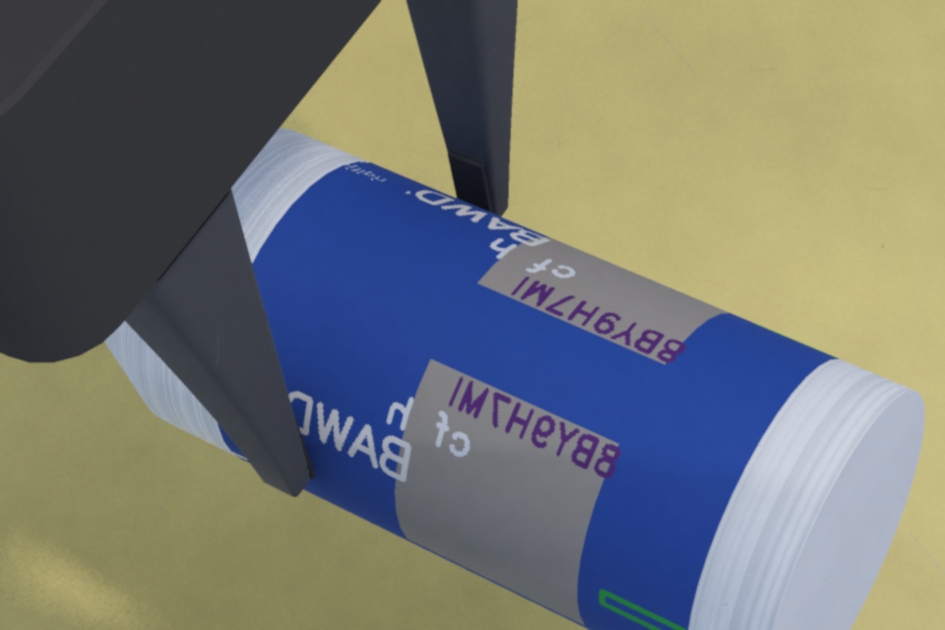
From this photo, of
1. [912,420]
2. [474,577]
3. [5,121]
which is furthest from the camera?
[474,577]

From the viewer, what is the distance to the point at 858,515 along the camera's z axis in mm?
429

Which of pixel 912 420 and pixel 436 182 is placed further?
pixel 436 182

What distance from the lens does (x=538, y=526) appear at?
425mm

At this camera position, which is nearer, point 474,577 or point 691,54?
point 474,577

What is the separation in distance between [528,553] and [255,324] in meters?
0.069

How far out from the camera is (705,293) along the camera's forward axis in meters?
0.585

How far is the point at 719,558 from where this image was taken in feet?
1.339

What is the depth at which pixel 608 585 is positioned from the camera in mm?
422

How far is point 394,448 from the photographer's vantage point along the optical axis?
0.436m

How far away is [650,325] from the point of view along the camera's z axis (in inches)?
16.89

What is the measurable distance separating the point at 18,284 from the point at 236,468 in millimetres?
242

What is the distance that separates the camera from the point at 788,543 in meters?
0.403

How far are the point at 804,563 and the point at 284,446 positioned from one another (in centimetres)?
9.6

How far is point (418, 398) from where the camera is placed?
0.432 metres

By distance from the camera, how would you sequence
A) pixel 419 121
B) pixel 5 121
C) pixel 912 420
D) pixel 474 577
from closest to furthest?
pixel 5 121 < pixel 912 420 < pixel 474 577 < pixel 419 121

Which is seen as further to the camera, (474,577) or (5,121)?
(474,577)

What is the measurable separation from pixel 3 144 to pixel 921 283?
0.326 m

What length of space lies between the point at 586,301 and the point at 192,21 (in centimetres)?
12.1

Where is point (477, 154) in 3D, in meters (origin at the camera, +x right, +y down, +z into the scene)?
(0.001, -0.031, 0.463)

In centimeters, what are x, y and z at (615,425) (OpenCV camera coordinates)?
(2.5, 1.9, 41.8)

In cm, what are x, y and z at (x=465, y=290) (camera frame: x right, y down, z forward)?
(-0.1, -0.4, 43.6)
